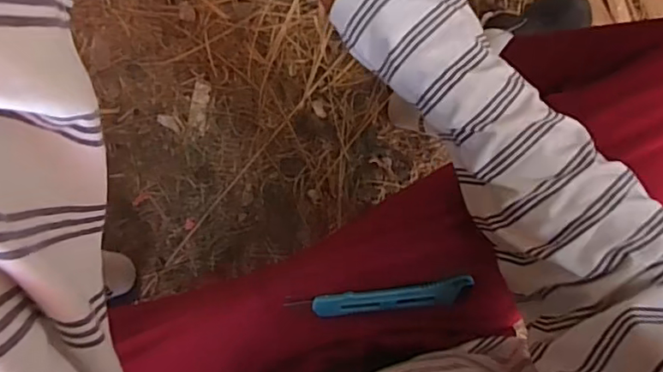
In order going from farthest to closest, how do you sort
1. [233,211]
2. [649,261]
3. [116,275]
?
[233,211] > [116,275] > [649,261]

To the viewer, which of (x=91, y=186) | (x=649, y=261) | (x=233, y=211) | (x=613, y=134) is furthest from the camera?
(x=233, y=211)

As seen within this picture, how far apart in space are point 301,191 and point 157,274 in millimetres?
246

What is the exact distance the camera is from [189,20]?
0.821 m

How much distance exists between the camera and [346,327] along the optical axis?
19.50 inches

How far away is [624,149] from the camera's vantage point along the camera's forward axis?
44.8 cm

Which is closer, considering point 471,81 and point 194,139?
point 471,81

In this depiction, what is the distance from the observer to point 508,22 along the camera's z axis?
78.4 cm

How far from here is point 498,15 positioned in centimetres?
80.2

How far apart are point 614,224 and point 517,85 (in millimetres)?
113

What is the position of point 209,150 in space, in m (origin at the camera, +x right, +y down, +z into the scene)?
(-0.182, -0.053, 0.844)

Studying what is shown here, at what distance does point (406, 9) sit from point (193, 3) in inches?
20.64

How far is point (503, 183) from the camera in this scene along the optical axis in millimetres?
399

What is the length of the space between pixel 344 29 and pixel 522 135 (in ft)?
0.473

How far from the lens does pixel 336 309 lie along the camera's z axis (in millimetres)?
496

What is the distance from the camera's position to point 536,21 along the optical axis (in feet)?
2.545

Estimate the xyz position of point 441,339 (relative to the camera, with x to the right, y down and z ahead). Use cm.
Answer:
(9.7, 13.6, 50.1)

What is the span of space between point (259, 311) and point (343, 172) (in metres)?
0.405

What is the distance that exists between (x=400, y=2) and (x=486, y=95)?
0.085 metres

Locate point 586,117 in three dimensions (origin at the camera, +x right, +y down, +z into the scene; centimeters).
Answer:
(21.0, -5.7, 47.0)

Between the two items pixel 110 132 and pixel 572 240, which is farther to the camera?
pixel 110 132

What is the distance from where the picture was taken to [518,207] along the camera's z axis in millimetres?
403

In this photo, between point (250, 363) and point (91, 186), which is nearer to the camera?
point (91, 186)
